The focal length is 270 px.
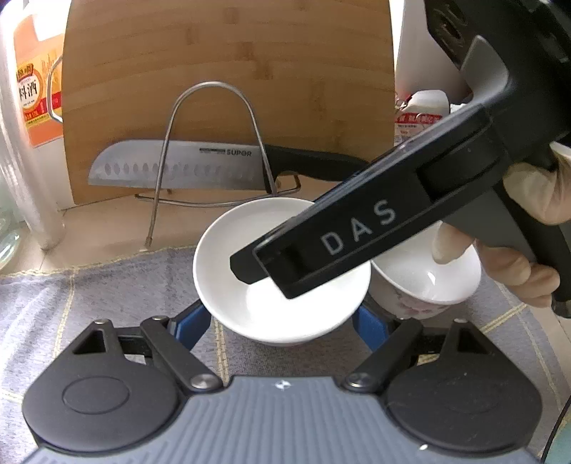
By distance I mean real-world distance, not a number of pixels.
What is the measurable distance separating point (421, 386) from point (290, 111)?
0.243 meters

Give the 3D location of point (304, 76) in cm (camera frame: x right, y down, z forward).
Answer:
(2.0, -15.9, 22.2)

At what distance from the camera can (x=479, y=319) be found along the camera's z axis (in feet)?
0.650

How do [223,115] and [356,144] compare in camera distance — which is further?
[356,144]

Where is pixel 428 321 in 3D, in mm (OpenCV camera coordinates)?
(127, 71, 200)

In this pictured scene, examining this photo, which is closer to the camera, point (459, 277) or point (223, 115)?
point (459, 277)

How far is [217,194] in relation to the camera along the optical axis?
0.316m

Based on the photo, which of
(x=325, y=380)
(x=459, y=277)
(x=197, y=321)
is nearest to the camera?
(x=325, y=380)

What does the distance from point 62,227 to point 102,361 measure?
0.303m

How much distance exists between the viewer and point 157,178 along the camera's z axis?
0.729 feet

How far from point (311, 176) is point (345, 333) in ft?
0.475

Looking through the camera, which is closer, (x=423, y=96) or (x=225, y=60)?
(x=225, y=60)

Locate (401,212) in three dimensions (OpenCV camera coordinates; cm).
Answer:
(3.0, -0.7, 6.3)

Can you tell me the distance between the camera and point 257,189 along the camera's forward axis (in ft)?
0.836

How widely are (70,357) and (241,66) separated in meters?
0.247

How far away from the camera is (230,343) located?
0.185m

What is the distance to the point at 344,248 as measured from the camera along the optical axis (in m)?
0.071

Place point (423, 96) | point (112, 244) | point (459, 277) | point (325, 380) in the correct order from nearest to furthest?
point (325, 380) → point (459, 277) → point (112, 244) → point (423, 96)

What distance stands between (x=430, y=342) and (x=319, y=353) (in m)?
0.111

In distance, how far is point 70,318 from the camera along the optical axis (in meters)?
0.178

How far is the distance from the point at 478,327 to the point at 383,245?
218 mm

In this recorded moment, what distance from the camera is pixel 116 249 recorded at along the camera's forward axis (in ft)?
0.802

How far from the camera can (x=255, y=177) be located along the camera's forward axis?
9.69 inches
